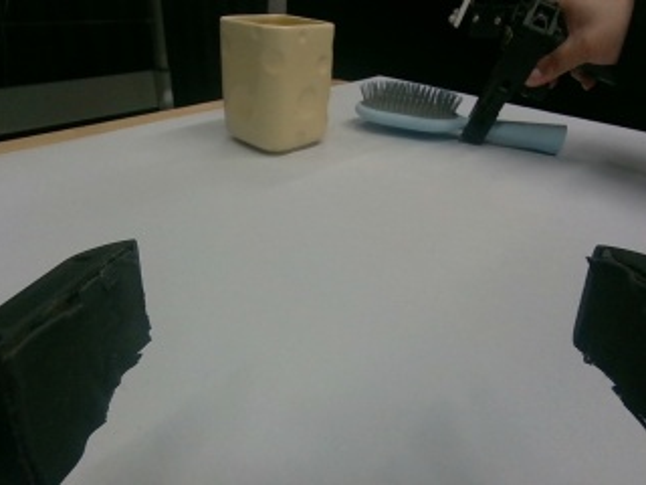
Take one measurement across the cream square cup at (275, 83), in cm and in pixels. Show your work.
Real span ≈ 10.0 cm
Edge pixels: (223, 83), (330, 83)
Span in pixels = 330 − 223 = 107 px
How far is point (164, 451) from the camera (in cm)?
15.9
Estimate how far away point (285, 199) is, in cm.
34.0
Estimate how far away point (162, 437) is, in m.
0.164
